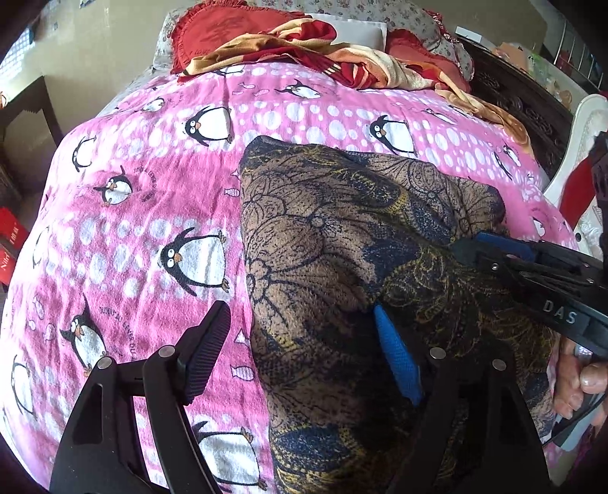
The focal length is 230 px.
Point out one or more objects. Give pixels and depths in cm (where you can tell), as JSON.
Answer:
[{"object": "brown floral garment", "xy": [323, 243]}, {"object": "pink penguin blanket", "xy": [125, 228], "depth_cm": 15.6}]

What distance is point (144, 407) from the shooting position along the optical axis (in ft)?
0.332

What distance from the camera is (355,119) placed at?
214mm

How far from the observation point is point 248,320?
0.455 ft

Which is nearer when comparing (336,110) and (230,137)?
(230,137)

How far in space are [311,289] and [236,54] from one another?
0.328 m

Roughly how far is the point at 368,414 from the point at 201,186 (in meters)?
0.196

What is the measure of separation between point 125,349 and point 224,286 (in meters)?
0.090

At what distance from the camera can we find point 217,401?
11.5 centimetres

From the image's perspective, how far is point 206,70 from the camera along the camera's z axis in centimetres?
22.4

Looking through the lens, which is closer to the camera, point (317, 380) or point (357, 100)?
point (317, 380)

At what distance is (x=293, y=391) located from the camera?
8.6cm

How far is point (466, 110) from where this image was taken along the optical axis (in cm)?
30.7

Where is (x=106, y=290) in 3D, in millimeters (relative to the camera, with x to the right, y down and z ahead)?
(-147, 31, 129)

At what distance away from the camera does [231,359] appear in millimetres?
129

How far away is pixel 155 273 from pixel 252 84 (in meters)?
0.231

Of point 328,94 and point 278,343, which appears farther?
point 328,94

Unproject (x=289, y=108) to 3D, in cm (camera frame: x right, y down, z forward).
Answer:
(-1.2, -14.6, 21.1)
